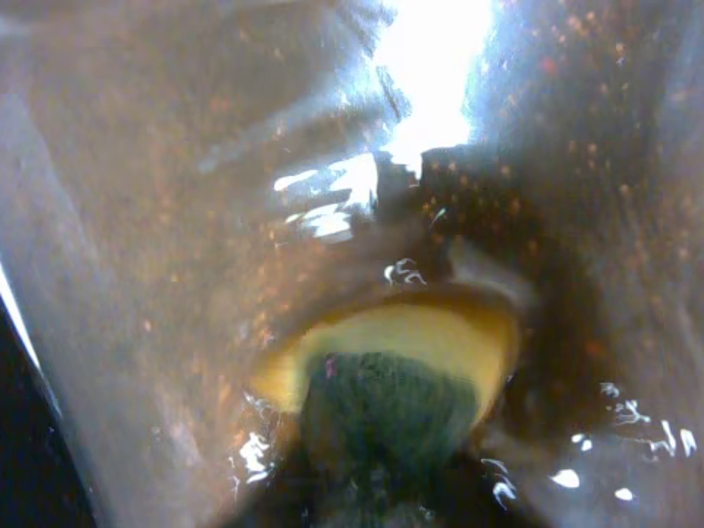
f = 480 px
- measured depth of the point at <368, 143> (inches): 3.8
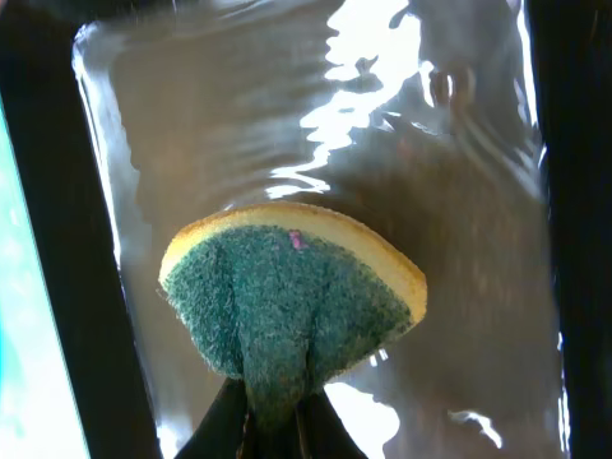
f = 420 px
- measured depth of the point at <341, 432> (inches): 2.4
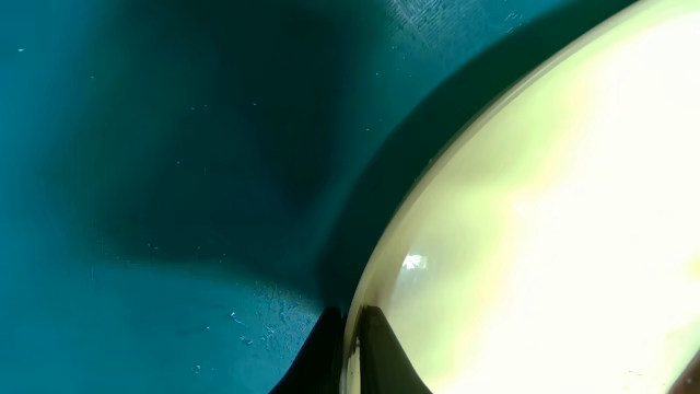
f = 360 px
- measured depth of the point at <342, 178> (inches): 3.3
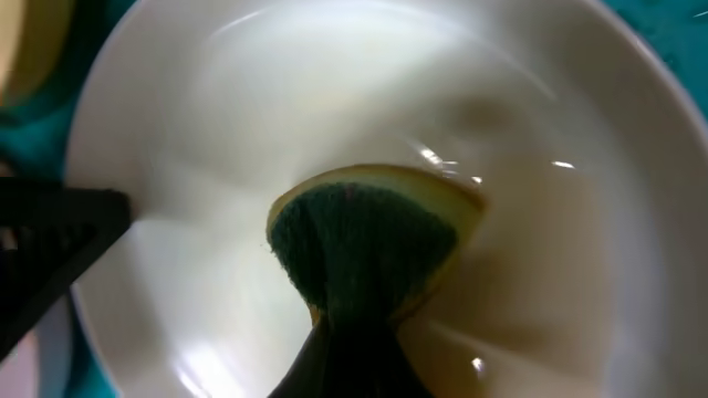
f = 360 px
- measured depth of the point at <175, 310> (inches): 5.7
